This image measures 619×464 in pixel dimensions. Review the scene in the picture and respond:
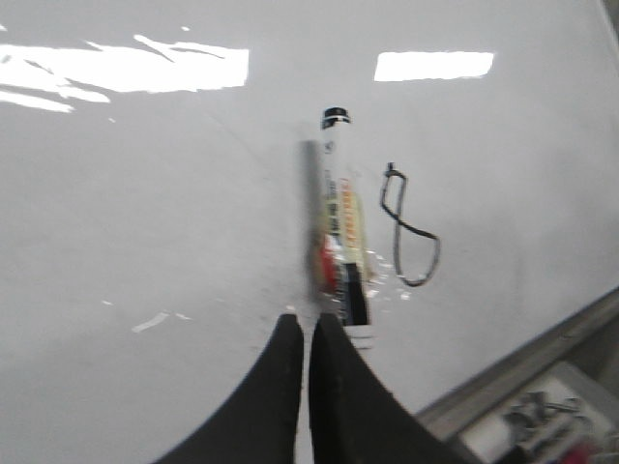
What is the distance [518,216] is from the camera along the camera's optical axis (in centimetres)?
35.0

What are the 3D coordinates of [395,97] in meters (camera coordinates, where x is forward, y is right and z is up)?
(0.302, 0.054, 0.073)

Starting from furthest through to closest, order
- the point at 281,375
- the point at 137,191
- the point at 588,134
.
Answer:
the point at 588,134
the point at 137,191
the point at 281,375

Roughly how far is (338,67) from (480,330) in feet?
0.597

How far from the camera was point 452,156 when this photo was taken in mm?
321

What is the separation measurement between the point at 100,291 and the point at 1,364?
0.125 feet

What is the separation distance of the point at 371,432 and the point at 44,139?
168mm

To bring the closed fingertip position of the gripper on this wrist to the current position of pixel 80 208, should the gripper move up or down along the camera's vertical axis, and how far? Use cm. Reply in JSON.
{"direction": "up", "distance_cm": 3.5}

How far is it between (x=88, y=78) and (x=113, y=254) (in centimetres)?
7.2

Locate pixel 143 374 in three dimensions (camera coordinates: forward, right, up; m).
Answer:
(0.185, -0.064, -0.062)

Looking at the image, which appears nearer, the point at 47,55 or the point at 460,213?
the point at 47,55

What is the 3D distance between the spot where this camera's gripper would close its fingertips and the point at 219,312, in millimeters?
98

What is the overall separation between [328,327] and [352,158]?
17.7 centimetres

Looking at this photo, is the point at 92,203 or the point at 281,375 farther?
the point at 92,203

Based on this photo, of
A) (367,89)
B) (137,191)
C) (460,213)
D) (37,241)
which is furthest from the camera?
(460,213)

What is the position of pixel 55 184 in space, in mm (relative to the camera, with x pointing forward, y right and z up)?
(181, -95, 11)

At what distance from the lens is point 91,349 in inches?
6.96

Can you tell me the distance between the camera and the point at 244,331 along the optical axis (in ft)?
0.690

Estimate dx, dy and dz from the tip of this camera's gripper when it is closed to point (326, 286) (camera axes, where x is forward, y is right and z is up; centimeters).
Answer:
(11.6, 0.8, -0.3)

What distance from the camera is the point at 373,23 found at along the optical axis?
1.005 feet

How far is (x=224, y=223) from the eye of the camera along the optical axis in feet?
0.711

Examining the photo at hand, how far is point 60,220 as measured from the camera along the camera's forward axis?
179 mm

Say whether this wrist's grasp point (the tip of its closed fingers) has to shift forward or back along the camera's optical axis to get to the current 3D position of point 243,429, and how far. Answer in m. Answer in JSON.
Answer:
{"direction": "back", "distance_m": 0.048}

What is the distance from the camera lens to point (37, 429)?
0.534 feet

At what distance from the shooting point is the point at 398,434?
6.8cm

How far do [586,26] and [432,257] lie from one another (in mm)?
378

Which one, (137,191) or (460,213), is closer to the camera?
(137,191)
